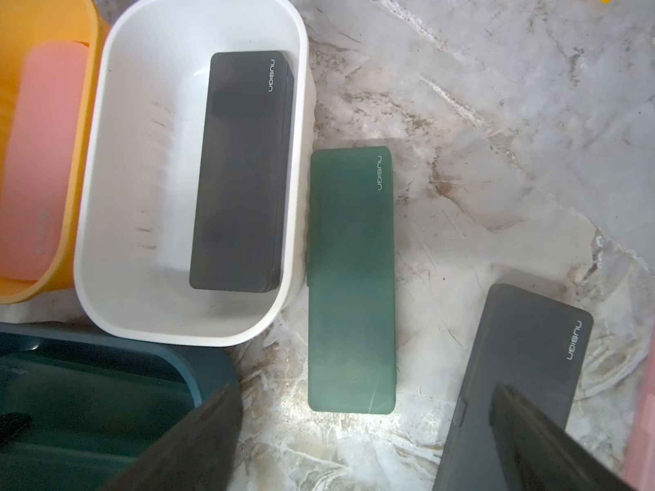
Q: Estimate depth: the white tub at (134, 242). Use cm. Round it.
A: 24 cm
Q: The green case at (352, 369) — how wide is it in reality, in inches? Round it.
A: 3 in
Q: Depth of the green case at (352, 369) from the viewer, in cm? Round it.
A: 21 cm
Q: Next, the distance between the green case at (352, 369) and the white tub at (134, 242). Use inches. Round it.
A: 8 in
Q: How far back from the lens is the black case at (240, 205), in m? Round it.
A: 0.23 m
